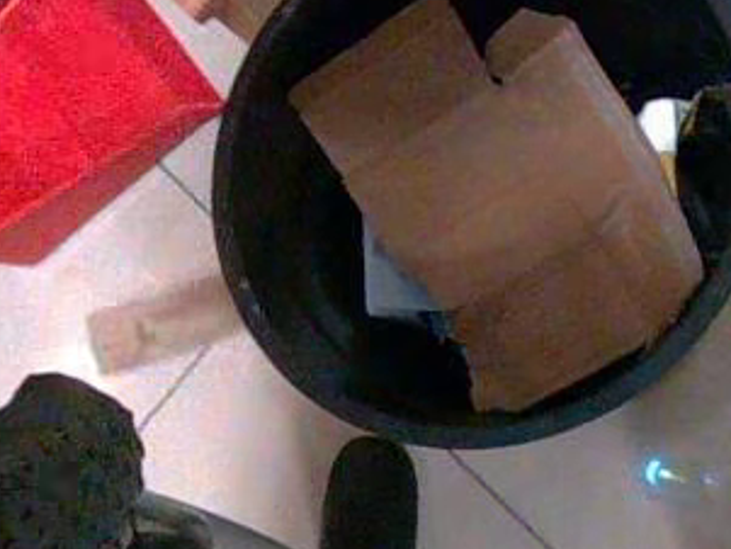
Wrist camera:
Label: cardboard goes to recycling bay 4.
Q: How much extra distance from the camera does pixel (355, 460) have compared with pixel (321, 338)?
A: 0.120 m
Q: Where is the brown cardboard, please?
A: The brown cardboard is inside the round black container.
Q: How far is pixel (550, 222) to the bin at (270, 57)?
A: 0.174 m
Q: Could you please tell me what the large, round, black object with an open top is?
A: A black bin or bucket.
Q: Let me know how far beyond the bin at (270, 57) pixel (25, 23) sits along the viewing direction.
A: 0.320 m
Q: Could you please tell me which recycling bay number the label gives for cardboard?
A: The label gives recycling bay 4 for cardboard.
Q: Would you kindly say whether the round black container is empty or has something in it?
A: The round black container has things in it.
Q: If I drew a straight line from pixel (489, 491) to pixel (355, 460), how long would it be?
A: 0.093 m
